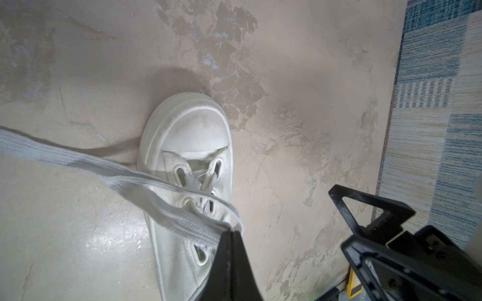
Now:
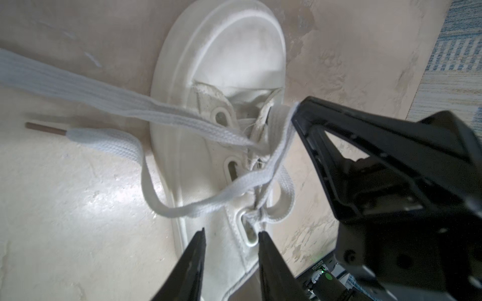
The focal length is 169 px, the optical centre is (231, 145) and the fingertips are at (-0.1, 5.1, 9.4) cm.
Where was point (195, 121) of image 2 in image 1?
[154, 182]
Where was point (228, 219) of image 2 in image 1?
[184, 244]
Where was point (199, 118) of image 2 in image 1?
[156, 179]
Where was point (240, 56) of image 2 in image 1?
[190, 133]
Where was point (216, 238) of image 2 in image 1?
[176, 260]
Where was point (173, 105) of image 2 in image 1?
[143, 170]
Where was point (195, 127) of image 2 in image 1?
[154, 184]
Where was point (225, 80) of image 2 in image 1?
[181, 148]
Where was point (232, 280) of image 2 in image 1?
[187, 295]
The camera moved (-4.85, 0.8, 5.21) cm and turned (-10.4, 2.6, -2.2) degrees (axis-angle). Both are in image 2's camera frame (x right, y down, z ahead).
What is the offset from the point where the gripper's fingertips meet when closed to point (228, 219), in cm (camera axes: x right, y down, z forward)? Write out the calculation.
Same point in image 1: (184, 244)
Lens distortion: small
Corrected for the turn = (184, 244) rotated by (10.4, -2.6, 2.2) degrees = (177, 206)
Disparity in x = 177 - 228 = -51 px
Pixels from centre = 177 - 231 = -54 px
Depth = (focal length * move right - pixels from centre * move ahead) / disparity = (169 * (-4.85) - (-54) * 5.21) / (-51) = (-819.65 - (-281.34)) / (-51) = -538.31 / (-51) = 10.6 cm
Right of the camera ~ -0.2 cm
Down from the camera ~ 4.4 cm
Offset = (right, down, depth) - fingertips = (-0.2, 4.4, 10.6) - (-0.1, 5.1, 9.4) = (-0.1, -0.7, 1.2) cm
If I closed now, would that point be between the fingertips? maybe
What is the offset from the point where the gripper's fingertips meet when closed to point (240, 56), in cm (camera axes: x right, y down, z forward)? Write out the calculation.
Same point in image 1: (190, 133)
Lens distortion: small
Corrected for the turn = (190, 133) rotated by (10.4, -2.6, 2.2) degrees = (181, 99)
Disparity in x = 181 - 240 = -59 px
Pixels from centre = 181 - 231 = -50 px
Depth = (focal length * move right - pixels from centre * move ahead) / disparity = (169 * (-4.85) - (-50) * 5.21) / (-59) = (-819.65 - (-260.5)) / (-59) = -559.15 / (-59) = 9.5 cm
Right of the camera ~ 0.5 cm
Down from the camera ~ -4.7 cm
Offset = (right, down, depth) - fingertips = (0.5, -4.7, 9.5) - (-0.1, 5.1, 9.4) = (0.6, -9.8, 0.1) cm
If I closed now, would that point be between the fingertips? no
